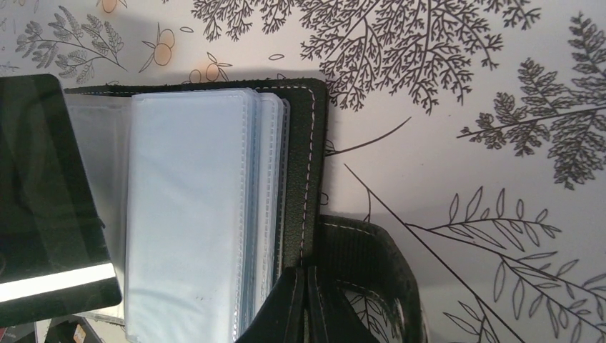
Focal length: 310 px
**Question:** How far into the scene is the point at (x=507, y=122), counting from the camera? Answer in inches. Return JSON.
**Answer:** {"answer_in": 2.9}

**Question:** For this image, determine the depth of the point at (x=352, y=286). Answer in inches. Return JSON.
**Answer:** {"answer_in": 3.6}

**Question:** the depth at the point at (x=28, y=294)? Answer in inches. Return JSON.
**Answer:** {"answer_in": 4.4}

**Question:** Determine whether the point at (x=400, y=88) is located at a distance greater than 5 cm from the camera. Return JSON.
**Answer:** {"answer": true}

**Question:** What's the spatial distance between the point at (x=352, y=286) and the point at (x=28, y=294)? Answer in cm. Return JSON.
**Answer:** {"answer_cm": 11.8}

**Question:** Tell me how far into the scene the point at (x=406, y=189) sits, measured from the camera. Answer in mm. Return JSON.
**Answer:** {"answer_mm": 84}

